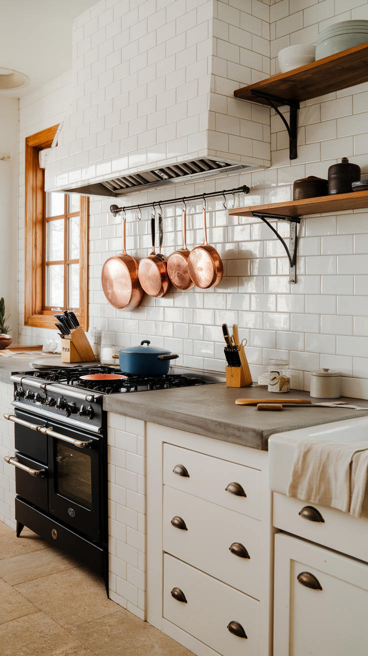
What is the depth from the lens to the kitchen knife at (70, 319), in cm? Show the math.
Edges: (67, 310), (74, 328)
Actual span parallel to the image plane: about 12.9 cm
Span in pixels = sqrt((74 - 67)^2 + (328 - 310)^2) = 19 px
Focal length: about 560 px
Depth = focal length * actual span / span in pixels = 560 * 12.9 / 19 = 380.2 cm
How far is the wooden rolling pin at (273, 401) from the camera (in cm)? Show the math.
Edges: (234, 401), (311, 401)
Actual span parallel to the image plane: about 29.4 cm
Span in pixels = 311 - 234 = 77 px
Depth = focal length * actual span / span in pixels = 560 * 29.4 / 77 = 213.8 cm
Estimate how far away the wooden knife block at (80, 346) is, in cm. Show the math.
Edges: (78, 326), (78, 361)
Actual span parallel to the image plane: about 22.3 cm
Span in pixels = 361 - 326 = 35 px
Depth = focal length * actual span / span in pixels = 560 * 22.3 / 35 = 356.8 cm
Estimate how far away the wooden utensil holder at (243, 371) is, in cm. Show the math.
Edges: (242, 341), (251, 383)
Actual span parallel to the image plane: about 20.0 cm
Span in pixels = sqrt((251 - 242)^2 + (383 - 341)^2) = 43 px
Depth = focal length * actual span / span in pixels = 560 * 20.0 / 43 = 260.5 cm
